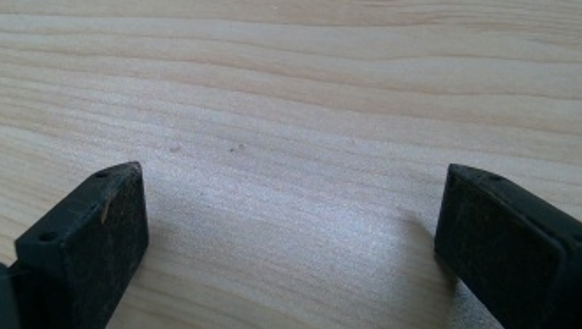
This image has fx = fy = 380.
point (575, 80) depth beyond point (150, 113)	2 centimeters
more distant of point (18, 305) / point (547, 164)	point (547, 164)
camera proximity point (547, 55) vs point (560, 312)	point (560, 312)
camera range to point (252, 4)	15 centimeters
